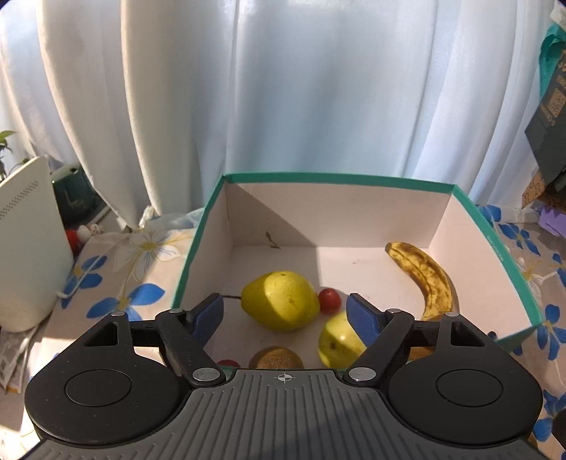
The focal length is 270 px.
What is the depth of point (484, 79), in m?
0.294
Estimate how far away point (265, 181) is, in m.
0.286
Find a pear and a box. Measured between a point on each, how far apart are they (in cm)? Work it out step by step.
Pear: at (282, 300), depth: about 21.6 cm
Box: at (325, 227), depth: about 32.6 cm
Offset across the image: about 8.3 cm
Depth offset = 32.6 - 21.6 = 11.0 cm
Straight-line distance = sqrt(offset across the image^2 + depth offset^2) = sqrt(8.3^2 + 11.0^2) = 13.8 cm
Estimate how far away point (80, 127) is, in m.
0.286
